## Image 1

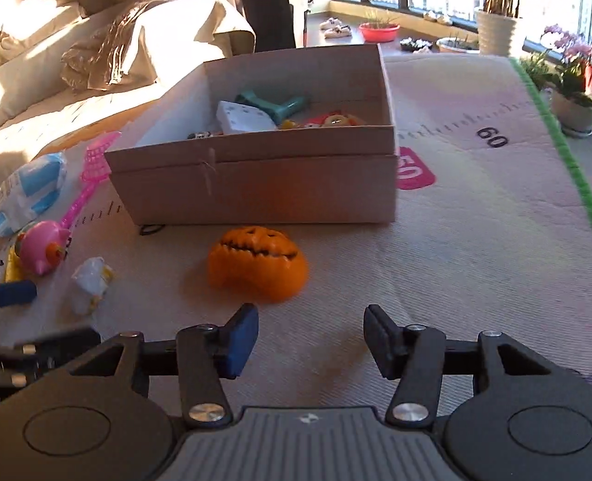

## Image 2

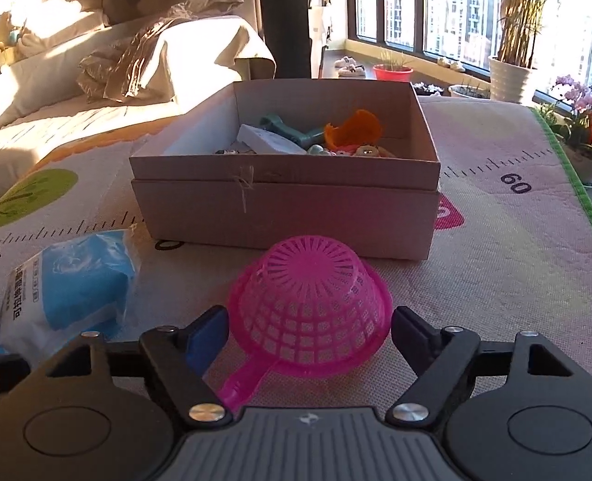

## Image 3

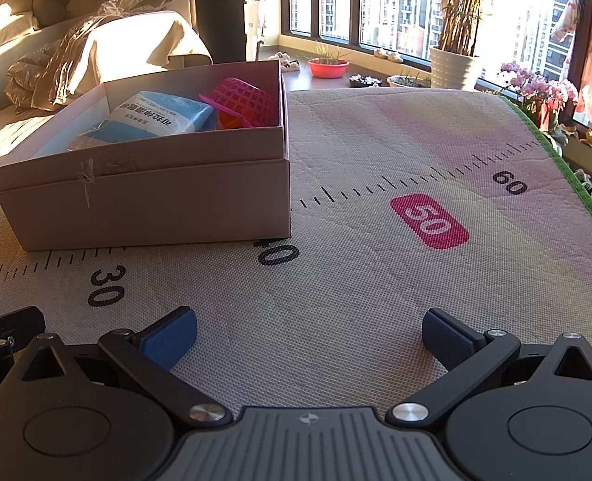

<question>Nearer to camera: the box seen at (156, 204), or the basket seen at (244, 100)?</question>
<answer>the box</answer>
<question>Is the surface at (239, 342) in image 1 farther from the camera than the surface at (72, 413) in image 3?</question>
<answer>yep</answer>
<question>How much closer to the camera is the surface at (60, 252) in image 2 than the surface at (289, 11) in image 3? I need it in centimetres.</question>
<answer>314.8 cm</answer>
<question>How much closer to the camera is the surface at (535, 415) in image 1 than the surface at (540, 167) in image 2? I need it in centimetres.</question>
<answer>23.0 cm</answer>
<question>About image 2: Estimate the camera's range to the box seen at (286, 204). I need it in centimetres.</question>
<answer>about 20.1 cm</answer>
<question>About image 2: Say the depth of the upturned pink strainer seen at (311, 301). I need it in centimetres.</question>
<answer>about 12.1 cm</answer>
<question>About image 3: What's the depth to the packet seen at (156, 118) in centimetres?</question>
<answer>about 21.2 cm</answer>
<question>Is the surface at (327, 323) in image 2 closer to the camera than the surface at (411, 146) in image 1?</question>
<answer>yep</answer>
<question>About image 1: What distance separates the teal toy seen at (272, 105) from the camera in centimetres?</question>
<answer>about 33.0 cm</answer>
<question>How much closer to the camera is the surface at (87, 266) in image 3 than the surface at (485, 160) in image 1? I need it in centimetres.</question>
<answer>6.3 cm</answer>
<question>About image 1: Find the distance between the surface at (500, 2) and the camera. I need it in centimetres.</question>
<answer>about 125.8 cm</answer>
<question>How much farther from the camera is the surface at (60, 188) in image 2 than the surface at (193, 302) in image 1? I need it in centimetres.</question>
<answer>14.4 cm</answer>
